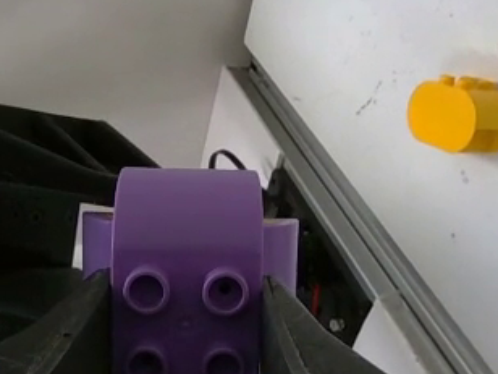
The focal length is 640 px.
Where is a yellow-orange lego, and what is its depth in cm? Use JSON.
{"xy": [466, 114], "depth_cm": 36.1}
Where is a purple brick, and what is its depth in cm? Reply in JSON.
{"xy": [189, 259], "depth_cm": 12.8}
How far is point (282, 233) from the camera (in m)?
0.18
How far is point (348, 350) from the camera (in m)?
0.10
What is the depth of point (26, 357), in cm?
9.1
